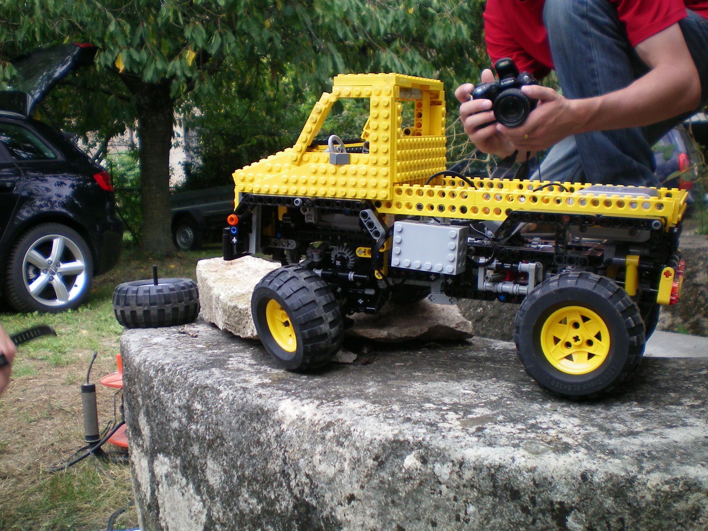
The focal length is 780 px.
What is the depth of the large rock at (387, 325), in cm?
72.6
